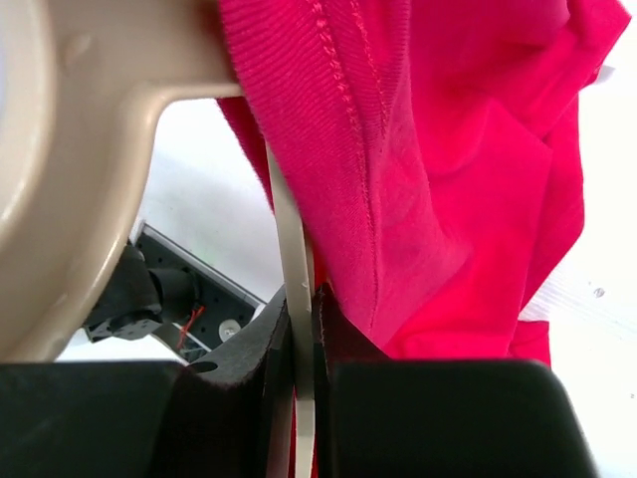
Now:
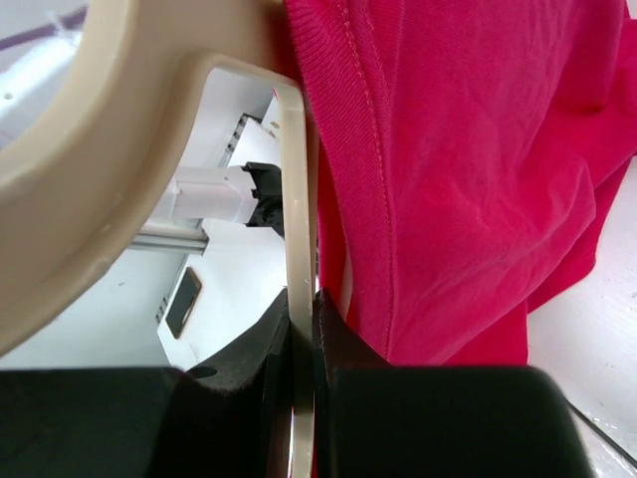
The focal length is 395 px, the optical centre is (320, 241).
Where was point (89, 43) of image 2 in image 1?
moved
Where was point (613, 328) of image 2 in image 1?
[573, 388]
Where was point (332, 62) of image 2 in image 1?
moved
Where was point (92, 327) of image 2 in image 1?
out of view
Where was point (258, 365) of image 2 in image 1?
on the gripper
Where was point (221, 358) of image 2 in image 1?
on the gripper
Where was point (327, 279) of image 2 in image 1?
moved
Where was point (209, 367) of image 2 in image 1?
on the gripper
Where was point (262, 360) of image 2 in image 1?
on the gripper
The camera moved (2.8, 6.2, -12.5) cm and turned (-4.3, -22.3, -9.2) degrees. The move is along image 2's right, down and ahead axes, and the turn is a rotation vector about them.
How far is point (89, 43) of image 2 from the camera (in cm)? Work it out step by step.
In image 1: it moved, so can't triangulate
Depth by eye ≈ 6.3 cm
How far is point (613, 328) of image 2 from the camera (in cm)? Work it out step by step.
In image 1: (573, 388)
Lens distortion: small
Without the rotation = (573, 388) rotated by (4.3, 22.3, 9.2) degrees = (820, 478)
Disparity in x = 820 − 613 = 207 px
Pixels from centre = 820 − 320 = 500 px
Depth = (focal length × move right − pixels from centre × move ahead) ÷ disparity = (395 × 2.8 − 500 × (-12.5)) ÷ 207 = (1106 − (-6250)) ÷ 207 = 7356 ÷ 207 = 35.5 cm
